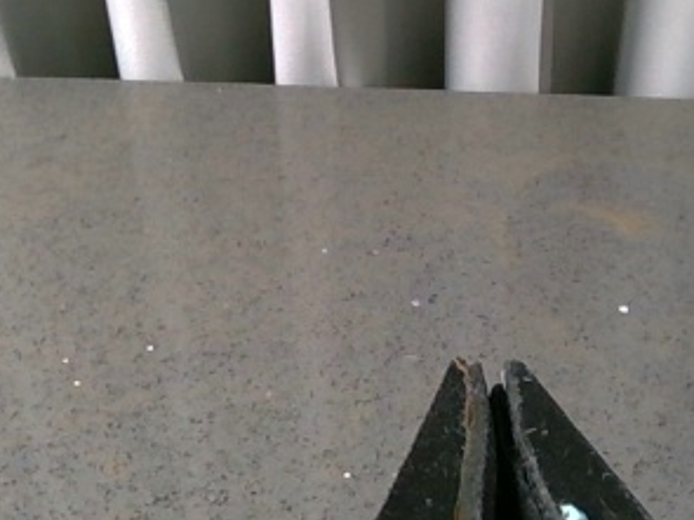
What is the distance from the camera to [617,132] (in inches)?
25.72

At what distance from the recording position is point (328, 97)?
0.71 metres

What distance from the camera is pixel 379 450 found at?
41.8cm

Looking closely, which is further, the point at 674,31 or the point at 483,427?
the point at 674,31

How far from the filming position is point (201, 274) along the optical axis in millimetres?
527

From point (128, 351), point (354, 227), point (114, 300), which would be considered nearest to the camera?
point (128, 351)

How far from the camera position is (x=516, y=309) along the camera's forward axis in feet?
1.62

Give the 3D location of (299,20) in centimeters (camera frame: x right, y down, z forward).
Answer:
(-3.4, -17.7, 68.3)

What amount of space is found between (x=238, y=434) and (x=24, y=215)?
0.786 feet

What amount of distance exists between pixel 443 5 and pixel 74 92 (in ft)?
0.96

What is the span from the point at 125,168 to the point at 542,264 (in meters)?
0.28

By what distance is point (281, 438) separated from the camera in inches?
16.70

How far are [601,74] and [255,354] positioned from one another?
0.40 meters

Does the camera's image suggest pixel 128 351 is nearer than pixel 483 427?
No

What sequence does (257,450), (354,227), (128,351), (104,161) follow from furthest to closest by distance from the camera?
(104,161) → (354,227) → (128,351) → (257,450)

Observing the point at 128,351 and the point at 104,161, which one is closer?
the point at 128,351

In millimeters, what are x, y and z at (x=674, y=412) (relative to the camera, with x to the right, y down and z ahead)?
(151, 70, 430)

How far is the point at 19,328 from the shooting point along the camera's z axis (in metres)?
0.49

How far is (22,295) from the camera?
51.6cm

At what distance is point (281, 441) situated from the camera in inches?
16.70

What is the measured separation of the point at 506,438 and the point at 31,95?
2.298ft

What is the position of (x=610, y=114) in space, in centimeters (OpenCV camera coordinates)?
(19.5, -10.8, 67.8)

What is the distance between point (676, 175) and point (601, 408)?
233 millimetres
